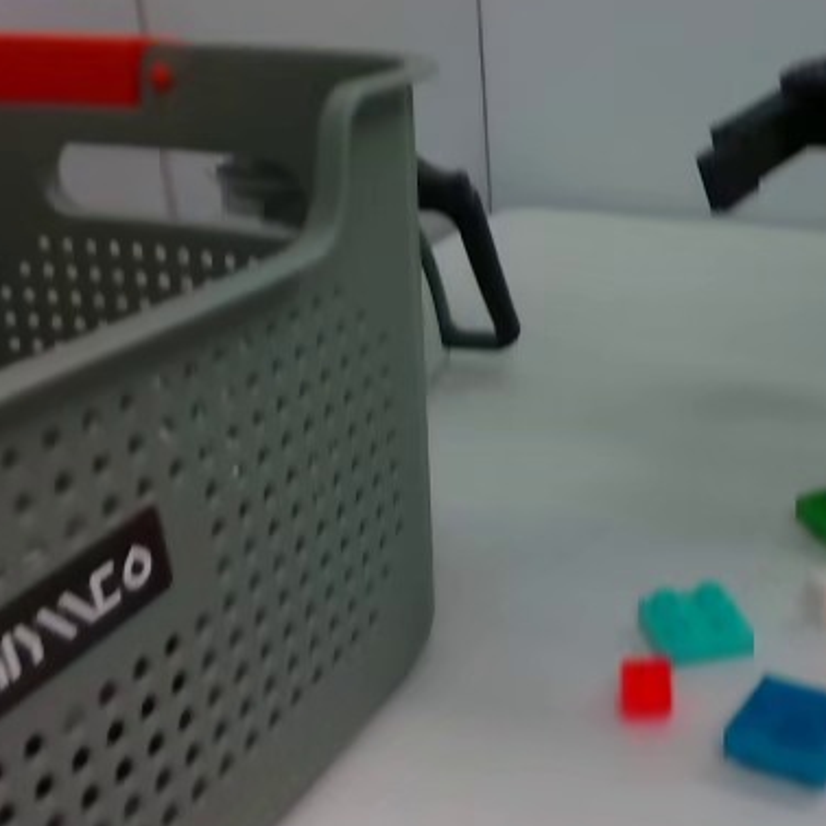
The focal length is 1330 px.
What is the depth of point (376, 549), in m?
0.39
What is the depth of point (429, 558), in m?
0.43
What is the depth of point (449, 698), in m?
0.42
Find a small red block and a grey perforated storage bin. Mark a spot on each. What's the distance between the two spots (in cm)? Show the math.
Small red block: at (645, 678), depth ≈ 40.5 cm
Grey perforated storage bin: at (173, 599), depth ≈ 30.4 cm
Gap in the image plane ≈ 11.8 cm
Depth gap = 40.5 - 30.4 = 10.1 cm
Straight-line distance = √(gap in the image plane² + depth gap²) = √(11.8² + 10.1²) = 15.5 cm
